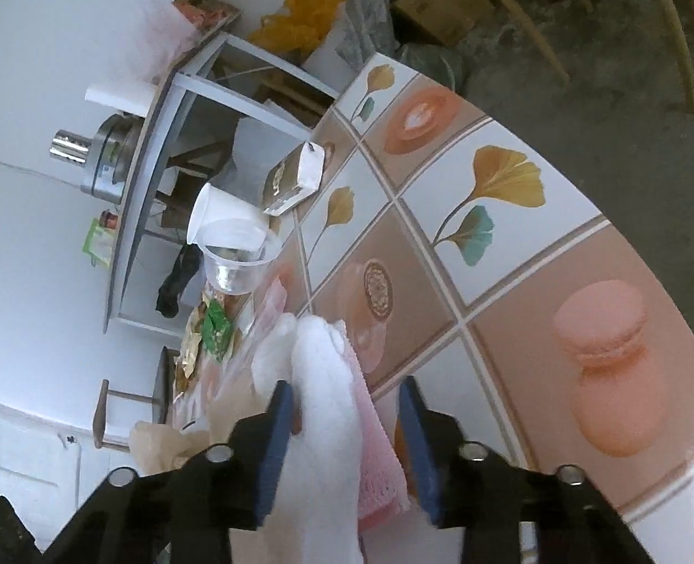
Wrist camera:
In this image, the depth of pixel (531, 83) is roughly 694 millimeters.
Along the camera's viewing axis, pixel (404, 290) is 177 millimeters out.
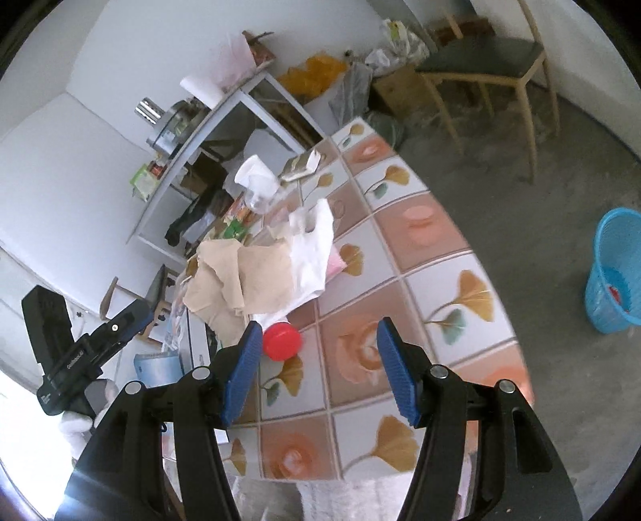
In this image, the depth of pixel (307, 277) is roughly 241 millimeters.
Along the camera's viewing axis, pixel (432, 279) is 205 millimeters out.
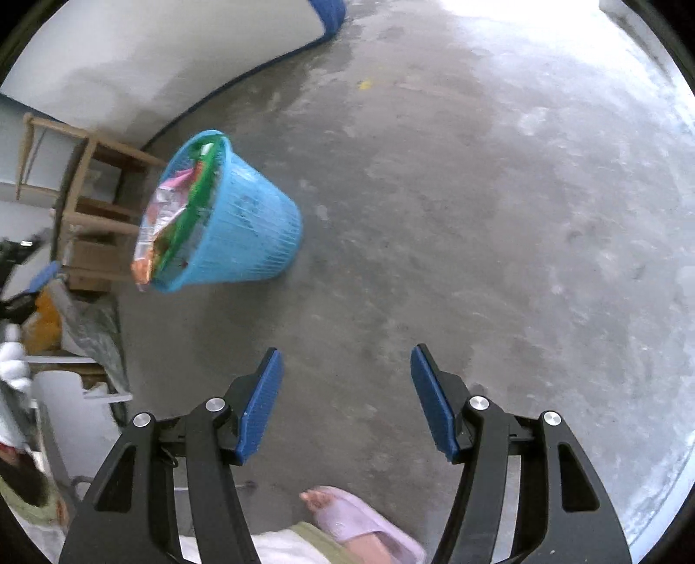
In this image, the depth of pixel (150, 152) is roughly 1006 millimeters.
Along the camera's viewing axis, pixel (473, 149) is 351 millimeters out.
